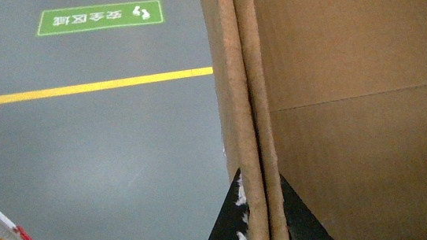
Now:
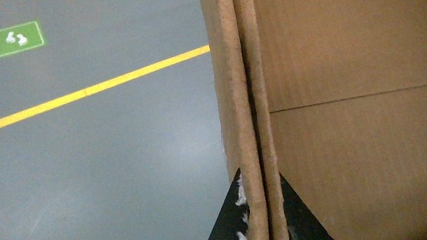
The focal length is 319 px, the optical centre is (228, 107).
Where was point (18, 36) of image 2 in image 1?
[142, 11]
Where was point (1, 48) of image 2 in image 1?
[127, 18]
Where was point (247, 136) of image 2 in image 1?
moved
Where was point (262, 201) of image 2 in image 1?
on the gripper
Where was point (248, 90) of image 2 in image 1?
moved
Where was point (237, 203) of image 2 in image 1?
on the gripper
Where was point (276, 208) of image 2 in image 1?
on the gripper
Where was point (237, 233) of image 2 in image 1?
on the gripper
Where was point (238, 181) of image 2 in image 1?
on the gripper
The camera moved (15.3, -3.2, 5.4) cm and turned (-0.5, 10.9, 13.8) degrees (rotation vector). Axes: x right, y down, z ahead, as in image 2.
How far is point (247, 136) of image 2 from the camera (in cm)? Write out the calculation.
Same point in image 1: it moved, so can't triangulate
Depth by eye: about 7.3 cm
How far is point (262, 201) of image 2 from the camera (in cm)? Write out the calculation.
Same point in image 1: it moves with the camera, so can't triangulate
Depth by eye: about 7.3 cm
